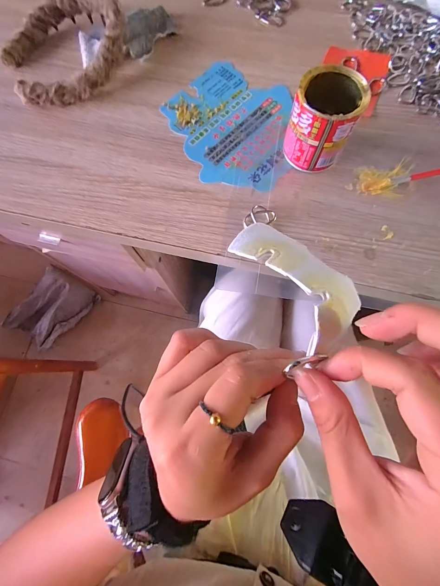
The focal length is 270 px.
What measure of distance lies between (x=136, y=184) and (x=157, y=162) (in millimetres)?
36

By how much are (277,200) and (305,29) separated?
0.853 feet

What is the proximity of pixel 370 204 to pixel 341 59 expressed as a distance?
8.09 inches

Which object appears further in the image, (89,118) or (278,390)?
(89,118)

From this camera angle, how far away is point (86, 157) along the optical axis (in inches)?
12.31

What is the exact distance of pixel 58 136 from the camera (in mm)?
321

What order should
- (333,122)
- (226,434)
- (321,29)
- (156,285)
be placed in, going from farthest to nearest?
(156,285)
(321,29)
(333,122)
(226,434)

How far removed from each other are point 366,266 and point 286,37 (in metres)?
0.33

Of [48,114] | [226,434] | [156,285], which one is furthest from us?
[156,285]

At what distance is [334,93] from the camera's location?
0.927 ft

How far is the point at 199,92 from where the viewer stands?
335 mm

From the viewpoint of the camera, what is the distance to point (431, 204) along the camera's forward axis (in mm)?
294

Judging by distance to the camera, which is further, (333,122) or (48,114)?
(48,114)

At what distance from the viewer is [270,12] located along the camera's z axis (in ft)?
1.21

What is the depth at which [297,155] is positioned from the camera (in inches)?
11.42

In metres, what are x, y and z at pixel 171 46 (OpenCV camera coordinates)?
(-0.063, -0.319, 0.352)

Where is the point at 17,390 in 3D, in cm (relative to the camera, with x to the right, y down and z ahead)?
(-72.9, 35.0, 98.1)

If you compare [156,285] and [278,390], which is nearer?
[278,390]

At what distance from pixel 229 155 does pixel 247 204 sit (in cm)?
6.7

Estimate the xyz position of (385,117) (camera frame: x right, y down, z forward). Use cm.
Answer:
(19.4, -20.6, 32.0)

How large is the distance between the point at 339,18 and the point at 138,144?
1.055 ft

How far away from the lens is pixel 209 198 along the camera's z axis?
300 millimetres

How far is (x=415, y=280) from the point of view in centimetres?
27.4
